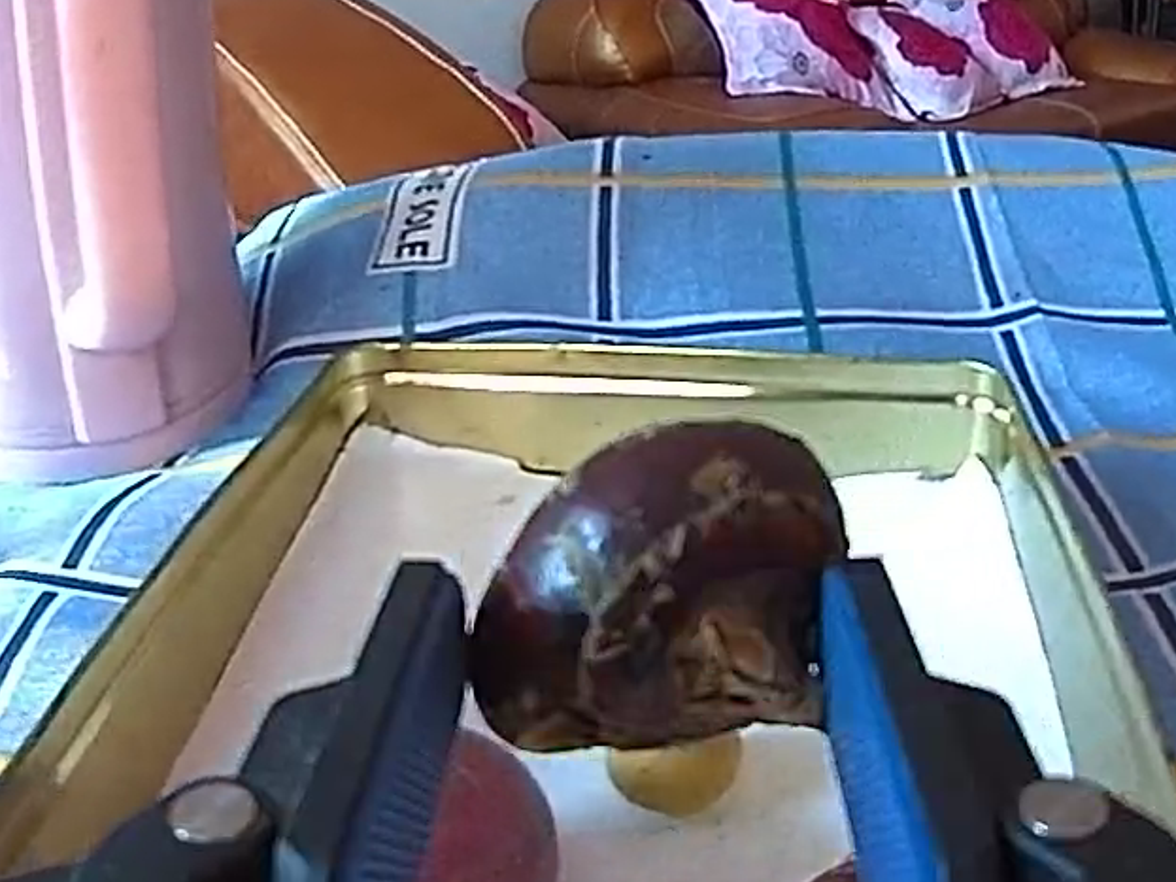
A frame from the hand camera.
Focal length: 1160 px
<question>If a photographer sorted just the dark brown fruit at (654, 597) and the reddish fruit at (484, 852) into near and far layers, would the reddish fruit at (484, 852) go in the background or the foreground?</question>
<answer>the background</answer>
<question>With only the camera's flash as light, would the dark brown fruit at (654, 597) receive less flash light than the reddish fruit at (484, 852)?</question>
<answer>no</answer>
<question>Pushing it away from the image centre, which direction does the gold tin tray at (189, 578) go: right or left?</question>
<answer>left</answer>
